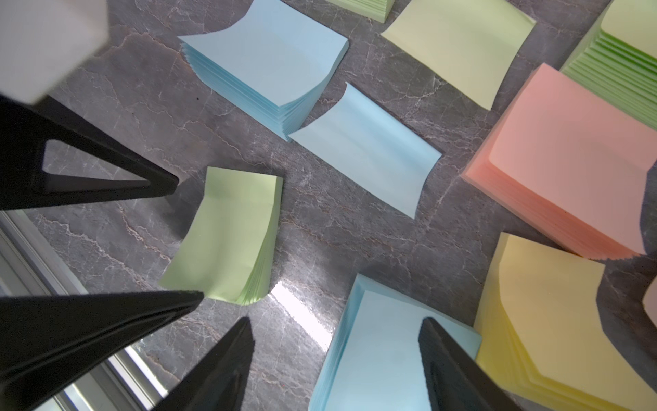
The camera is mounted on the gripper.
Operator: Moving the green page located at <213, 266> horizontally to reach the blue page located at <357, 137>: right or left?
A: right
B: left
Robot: A: right
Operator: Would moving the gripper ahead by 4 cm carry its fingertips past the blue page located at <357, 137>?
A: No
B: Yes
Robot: A: No
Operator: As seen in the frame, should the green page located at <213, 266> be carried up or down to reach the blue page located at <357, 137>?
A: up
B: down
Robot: A: up
